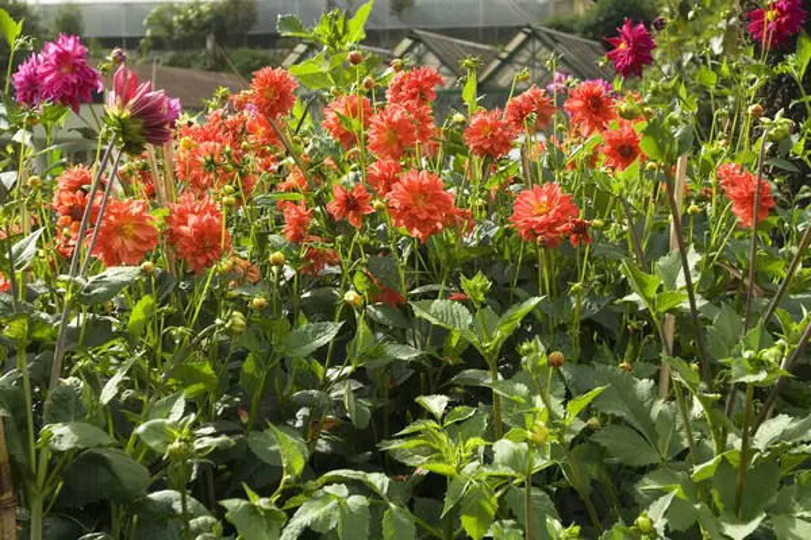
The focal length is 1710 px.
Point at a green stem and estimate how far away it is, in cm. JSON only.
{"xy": [744, 450], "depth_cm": 224.0}
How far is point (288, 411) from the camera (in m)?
2.647
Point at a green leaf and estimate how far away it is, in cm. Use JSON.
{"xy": [104, 478], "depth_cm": 225.9}
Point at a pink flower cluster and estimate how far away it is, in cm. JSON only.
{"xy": [57, 76], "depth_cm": 286.5}
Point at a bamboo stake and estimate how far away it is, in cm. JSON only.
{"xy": [673, 246], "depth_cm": 284.5}
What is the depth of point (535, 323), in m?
2.951
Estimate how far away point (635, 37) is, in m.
3.804
